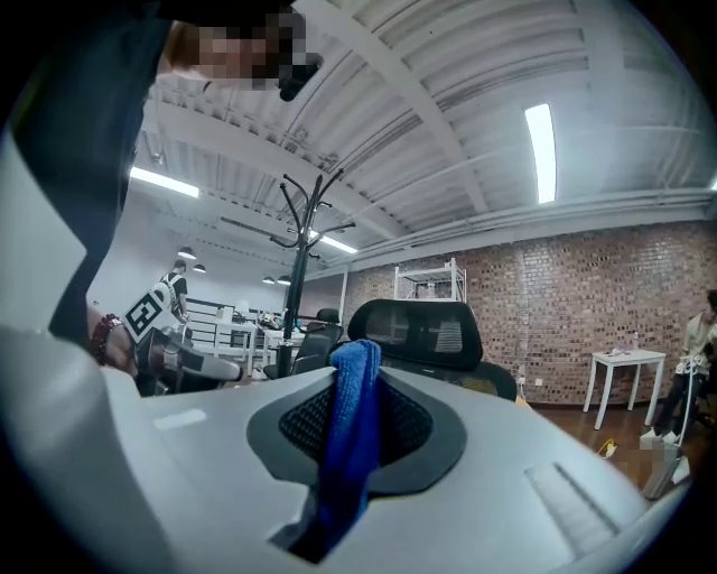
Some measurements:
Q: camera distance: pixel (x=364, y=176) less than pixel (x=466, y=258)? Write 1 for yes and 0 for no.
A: 1
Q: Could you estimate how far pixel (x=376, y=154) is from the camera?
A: 5.9 feet
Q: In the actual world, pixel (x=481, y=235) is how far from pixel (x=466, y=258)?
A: 1.5 feet
